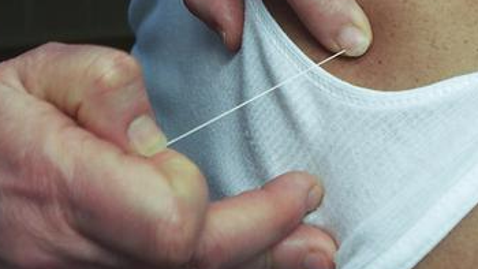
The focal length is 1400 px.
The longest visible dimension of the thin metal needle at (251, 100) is 3.1 in.
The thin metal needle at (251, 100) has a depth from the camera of 20.8 in.
